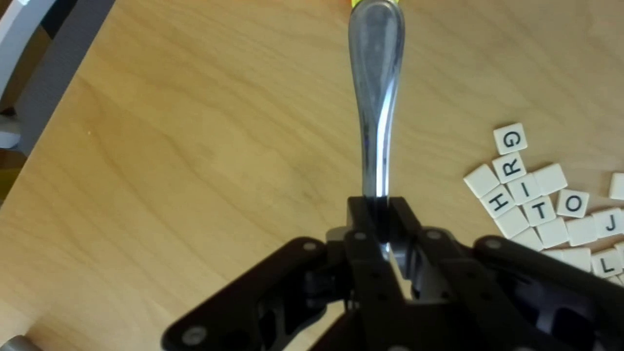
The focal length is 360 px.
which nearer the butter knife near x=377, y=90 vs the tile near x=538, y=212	The butter knife.
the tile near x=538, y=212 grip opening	2.0 cm.
